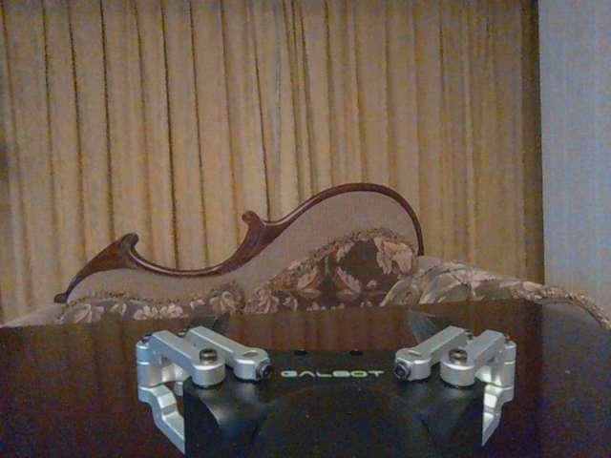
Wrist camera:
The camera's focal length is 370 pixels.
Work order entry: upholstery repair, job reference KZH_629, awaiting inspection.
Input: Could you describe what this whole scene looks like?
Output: A robot gripper with silver metal linkages and a black body sits at the bottom of the view, in front of a dark, glossy surface. Behind it is an ornate piece of upholstered seating with a curved wooden trim and floral fabric. Long golden-tan curtains hang across the background, with a pale wall at the right.
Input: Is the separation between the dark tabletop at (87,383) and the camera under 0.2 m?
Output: No
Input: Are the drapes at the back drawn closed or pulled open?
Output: They are drawn closed across the background.
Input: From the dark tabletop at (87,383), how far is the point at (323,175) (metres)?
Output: 2.00 m
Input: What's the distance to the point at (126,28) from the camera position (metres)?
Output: 2.16 m
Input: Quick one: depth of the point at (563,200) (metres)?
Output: 1.81 m
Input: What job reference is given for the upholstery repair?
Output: KZH_629
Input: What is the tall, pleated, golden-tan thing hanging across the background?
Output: It is a curtain.
